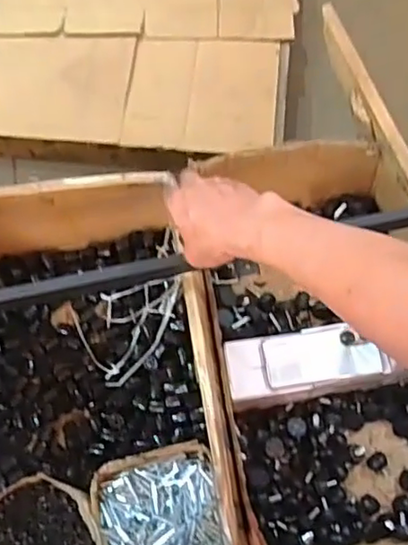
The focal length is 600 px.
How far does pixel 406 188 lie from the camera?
2.765 ft

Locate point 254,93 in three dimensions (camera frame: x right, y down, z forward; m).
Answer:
(0.158, -0.546, 1.895)

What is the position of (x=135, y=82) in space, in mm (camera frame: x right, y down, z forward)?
(-206, -581, 1928)

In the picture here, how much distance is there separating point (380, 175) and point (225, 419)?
47.1 cm

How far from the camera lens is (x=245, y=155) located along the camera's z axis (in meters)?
0.891

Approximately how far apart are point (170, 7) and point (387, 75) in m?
0.770

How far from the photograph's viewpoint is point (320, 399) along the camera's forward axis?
82.9 cm

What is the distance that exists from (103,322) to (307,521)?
403 mm

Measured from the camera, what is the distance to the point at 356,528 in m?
0.743

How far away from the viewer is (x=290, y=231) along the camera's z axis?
1.614ft

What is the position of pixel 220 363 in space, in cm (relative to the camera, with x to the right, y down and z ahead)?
(2.1, 11.5, 74.7)

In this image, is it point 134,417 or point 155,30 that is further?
point 155,30

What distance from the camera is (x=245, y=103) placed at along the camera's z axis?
1873 mm

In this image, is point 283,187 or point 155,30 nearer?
point 283,187

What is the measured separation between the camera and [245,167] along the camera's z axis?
0.894 meters

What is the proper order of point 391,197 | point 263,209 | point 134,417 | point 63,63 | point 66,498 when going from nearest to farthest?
1. point 263,209
2. point 66,498
3. point 134,417
4. point 391,197
5. point 63,63

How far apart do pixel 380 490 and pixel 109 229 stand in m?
0.536

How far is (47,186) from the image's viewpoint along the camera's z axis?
0.831m

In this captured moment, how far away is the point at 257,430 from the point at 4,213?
0.458m

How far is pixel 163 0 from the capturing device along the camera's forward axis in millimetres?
2075

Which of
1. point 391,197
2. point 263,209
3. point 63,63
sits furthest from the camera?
point 63,63

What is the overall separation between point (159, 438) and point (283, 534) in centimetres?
20.8
